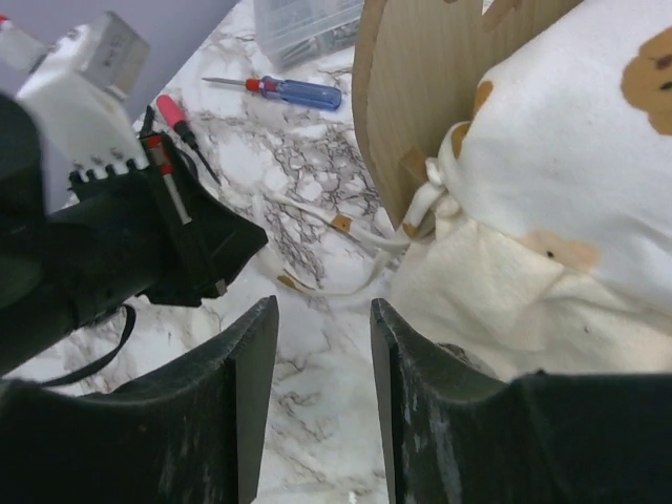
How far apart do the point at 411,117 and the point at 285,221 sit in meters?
0.208

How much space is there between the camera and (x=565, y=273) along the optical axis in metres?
0.170

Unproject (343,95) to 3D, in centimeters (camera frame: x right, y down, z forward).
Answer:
(0.5, -16.9, 43.4)

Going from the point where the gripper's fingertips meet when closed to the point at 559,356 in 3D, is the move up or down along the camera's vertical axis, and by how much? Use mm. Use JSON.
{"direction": "down", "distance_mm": 30}

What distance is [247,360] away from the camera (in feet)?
0.323

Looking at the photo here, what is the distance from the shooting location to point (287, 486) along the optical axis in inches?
12.01

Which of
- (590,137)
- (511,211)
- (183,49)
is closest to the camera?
(590,137)

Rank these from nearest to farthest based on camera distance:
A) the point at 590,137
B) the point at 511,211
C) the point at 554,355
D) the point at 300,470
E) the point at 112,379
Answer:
the point at 590,137 → the point at 511,211 → the point at 554,355 → the point at 300,470 → the point at 112,379

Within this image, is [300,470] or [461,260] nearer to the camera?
[461,260]

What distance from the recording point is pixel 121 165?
0.214m

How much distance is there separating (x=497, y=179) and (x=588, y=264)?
1.93 inches

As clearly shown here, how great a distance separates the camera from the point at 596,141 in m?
0.144

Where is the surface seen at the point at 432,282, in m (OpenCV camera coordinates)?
(0.045, 0.014, 0.200)

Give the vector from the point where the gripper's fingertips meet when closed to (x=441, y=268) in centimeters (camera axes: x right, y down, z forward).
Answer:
(5.4, -1.3, 4.4)

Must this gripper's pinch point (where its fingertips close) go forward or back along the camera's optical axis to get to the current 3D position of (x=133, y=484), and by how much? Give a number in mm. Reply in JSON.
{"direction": "back", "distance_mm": 96}

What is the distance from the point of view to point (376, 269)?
1.142ft

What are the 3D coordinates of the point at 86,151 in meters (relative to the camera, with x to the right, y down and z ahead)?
(-0.134, -0.055, 0.216)

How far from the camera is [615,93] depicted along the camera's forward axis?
13.9 cm

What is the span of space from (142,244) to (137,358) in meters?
0.227

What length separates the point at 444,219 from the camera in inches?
8.08

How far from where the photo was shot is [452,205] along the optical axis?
19.9 centimetres

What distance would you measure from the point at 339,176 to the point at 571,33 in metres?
0.257

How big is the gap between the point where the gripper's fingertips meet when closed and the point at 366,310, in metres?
0.191

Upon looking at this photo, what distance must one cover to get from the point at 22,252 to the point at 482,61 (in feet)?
0.731

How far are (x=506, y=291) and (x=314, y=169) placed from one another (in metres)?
0.269

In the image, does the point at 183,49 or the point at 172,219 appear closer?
the point at 172,219

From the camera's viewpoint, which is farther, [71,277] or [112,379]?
[112,379]
